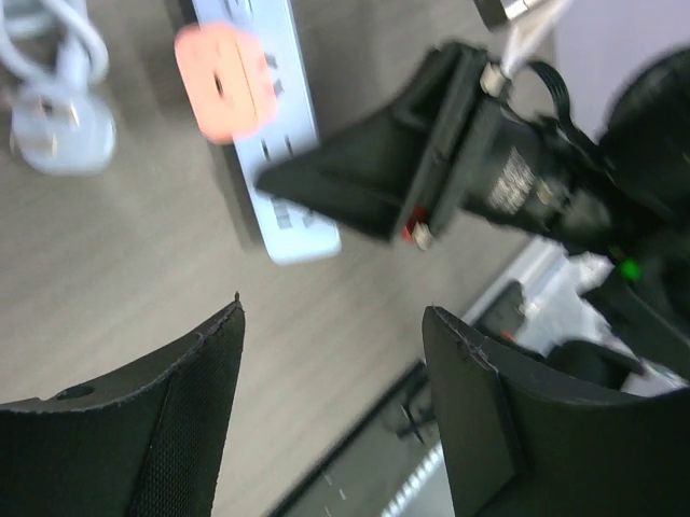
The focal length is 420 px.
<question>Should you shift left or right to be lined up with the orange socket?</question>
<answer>left</answer>
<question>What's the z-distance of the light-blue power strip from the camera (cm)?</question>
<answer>24.4 centimetres</answer>
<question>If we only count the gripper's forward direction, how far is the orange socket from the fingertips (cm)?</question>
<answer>8.7 centimetres</answer>
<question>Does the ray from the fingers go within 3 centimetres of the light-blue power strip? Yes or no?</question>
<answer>no</answer>
